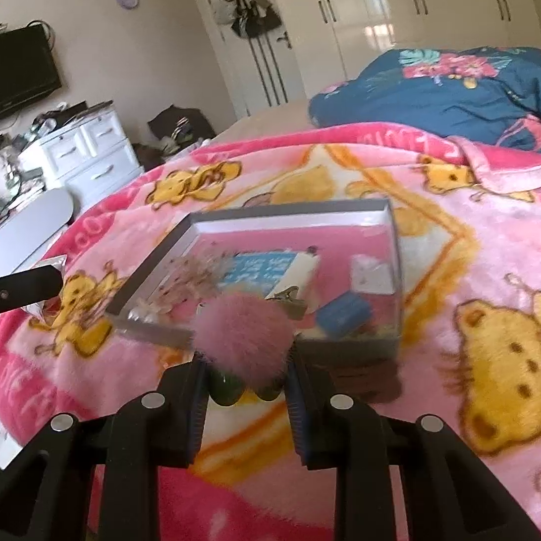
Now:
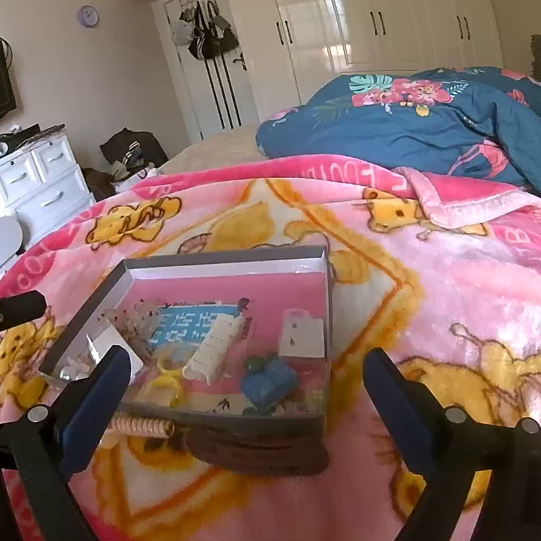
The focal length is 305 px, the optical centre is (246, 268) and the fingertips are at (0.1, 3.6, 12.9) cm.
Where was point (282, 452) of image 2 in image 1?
[357, 379]
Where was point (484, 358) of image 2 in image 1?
[536, 306]
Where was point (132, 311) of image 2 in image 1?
[201, 257]
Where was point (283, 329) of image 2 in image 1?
[352, 271]
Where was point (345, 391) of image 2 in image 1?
[412, 328]
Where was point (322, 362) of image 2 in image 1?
[392, 298]
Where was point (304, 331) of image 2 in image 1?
[373, 272]
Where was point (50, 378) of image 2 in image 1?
[116, 319]
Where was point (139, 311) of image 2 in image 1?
[211, 255]
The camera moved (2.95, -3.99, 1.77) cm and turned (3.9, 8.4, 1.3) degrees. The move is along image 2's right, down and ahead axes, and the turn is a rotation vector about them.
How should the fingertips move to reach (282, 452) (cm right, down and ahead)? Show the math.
Same point in image 1: (357, 379)
Lens distortion: too large to triangulate
Depth ≈ 19.4 cm
Right of the camera ≈ 2.7 cm
Down from the camera ≈ 13.5 cm
From the fingertips = (right, down, depth) - fingertips = (2.7, 13.5, 19.4) - (0.1, 3.6, 12.9) = (2.6, 9.9, 6.5) cm
Between the fingers? no
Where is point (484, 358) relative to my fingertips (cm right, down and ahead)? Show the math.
Same point in image 1: (536, 306)
Lens distortion: too large to triangulate
Depth ≈ 21.1 cm
Right of the camera ≈ 22.3 cm
Down from the camera ≈ 8.5 cm
From the fingertips = (right, down, depth) - fingertips = (22.3, 8.5, 21.1) - (0.1, 3.6, 12.9) = (22.2, 4.9, 8.2) cm
Between the fingers? no
